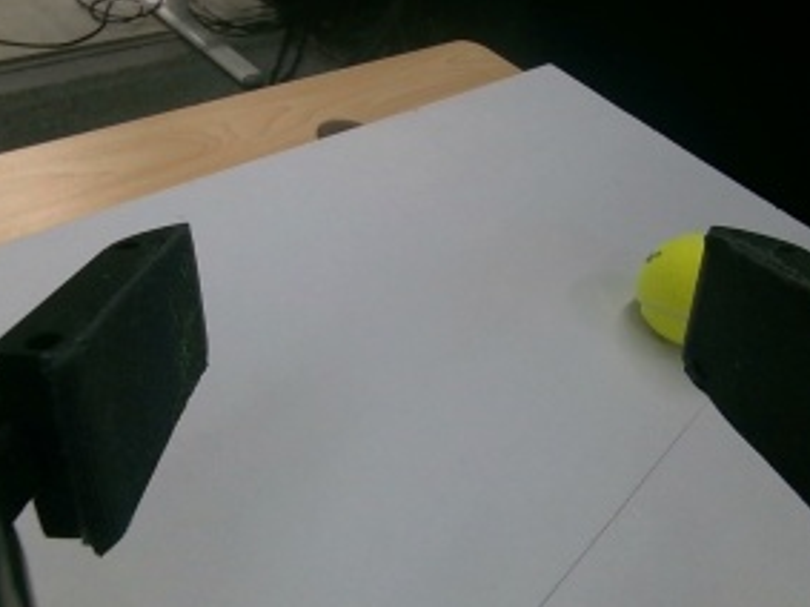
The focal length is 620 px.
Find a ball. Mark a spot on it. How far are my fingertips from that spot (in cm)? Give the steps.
Where the fingertips would meet: at (433, 288), depth ≈ 10.8 cm
Ball: at (668, 284), depth ≈ 34.6 cm
Ahead = object depth - fingertip depth = 34.6 - 10.8 = 23.8 cm
Right of the fingertips ≈ 14.1 cm
Down from the fingertips ≈ -1.2 cm
Total distance = sqrt(ahead^2 + right^2 + down^2) = sqrt(23.8^2 + 14.1^2 + (-1.2)^2) = 27.7 cm
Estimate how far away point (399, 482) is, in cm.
27.3
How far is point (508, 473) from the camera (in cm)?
28.9
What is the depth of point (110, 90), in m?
1.61
